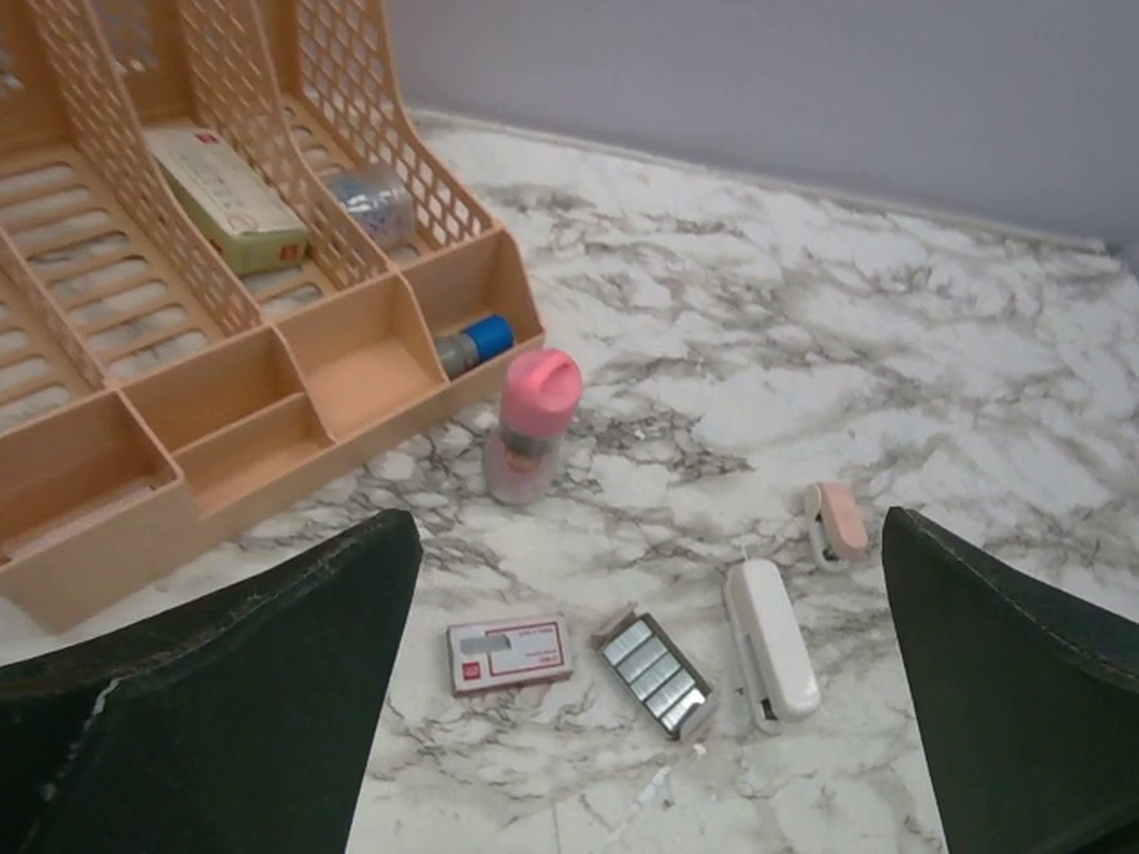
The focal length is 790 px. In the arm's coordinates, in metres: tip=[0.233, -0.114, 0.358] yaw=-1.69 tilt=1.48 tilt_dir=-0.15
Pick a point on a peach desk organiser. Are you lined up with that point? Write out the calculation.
Peach desk organiser: pixel (150, 400)
Going straight down, the gripper lands at: (464, 810)
Gap right in the picture ≈ -0.194 m
Gap up in the picture ≈ 0.175 m
Picture right, in the arm's axes = (cos(yaw), sin(yaw)) = (cos(-1.69), sin(-1.69)) = (-0.119, -0.993)
Picture up, in the arm's axes = (-sin(yaw), cos(yaw)) = (0.993, -0.119)
Move = gap right × picture right + gap up × picture up = -0.194 × (-0.119, -0.993) + 0.175 × (0.993, -0.119) = (0.197, 0.172) m
Goal = tip + move = (0.233, -0.114) + (0.197, 0.172) = (0.430, 0.058) m
Distance to move = √(0.197² + 0.172²) = 0.262 m
Lined up (within 0.02 m)? 0.262 ≥ 0.02, so no
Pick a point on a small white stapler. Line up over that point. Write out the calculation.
Small white stapler: pixel (767, 635)
Going straight down, the gripper lands at: (464, 810)
Gap right in the picture ≈ 0.164 m
Gap up in the picture ≈ 0.099 m
Picture right, in the arm's axes = (cos(yaw), sin(yaw)) = (cos(-1.69), sin(-1.69)) = (-0.119, -0.993)
Picture up, in the arm's axes = (-sin(yaw), cos(yaw)) = (0.993, -0.119)
Move = gap right × picture right + gap up × picture up = 0.164 × (-0.119, -0.993) + 0.099 × (0.993, -0.119) = (0.079, -0.175) m
Goal = tip + move = (0.233, -0.114) + (0.079, -0.175) = (0.312, -0.289) m
Distance to move = √(0.079² + (-0.175)²) = 0.192 m
Already lined up (within 0.02 m)? 0.192 ≥ 0.02, so no
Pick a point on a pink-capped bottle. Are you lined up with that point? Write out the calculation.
Pink-capped bottle: pixel (543, 384)
Going straight down, the gripper lands at: (464, 810)
Gap right in the picture ≈ 0.000 m
Gap up in the picture ≈ 0.189 m
Picture right, in the arm's axes = (cos(yaw), sin(yaw)) = (cos(-1.69), sin(-1.69)) = (-0.119, -0.993)
Picture up, in the arm's axes = (-sin(yaw), cos(yaw)) = (0.993, -0.119)
Move = gap right × picture right + gap up × picture up = 0.000 × (-0.119, -0.993) + 0.189 × (0.993, -0.119) = (0.188, -0.022) m
Goal = tip + move = (0.233, -0.114) + (0.188, -0.022) = (0.421, -0.136) m
Distance to move = √(0.188² + (-0.022)²) = 0.189 m
Lined up (within 0.02 m)? 0.189 ≥ 0.02, so no
